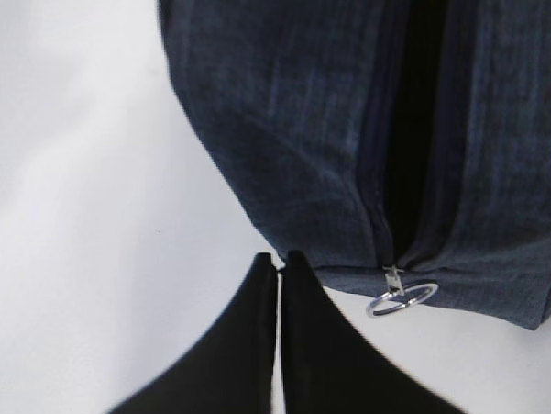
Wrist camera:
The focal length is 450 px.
1. Is the distance from the camera to pixel column 360, row 355 smaller than the distance from the camera to pixel column 503, row 358? True or false?
true
2. Range to pixel column 340, row 349?
Pixel column 340, row 349 sits about 3.0 inches away.
3. Please verify whether the lens is less than 20 inches from pixel column 40, row 409. True or false?
true
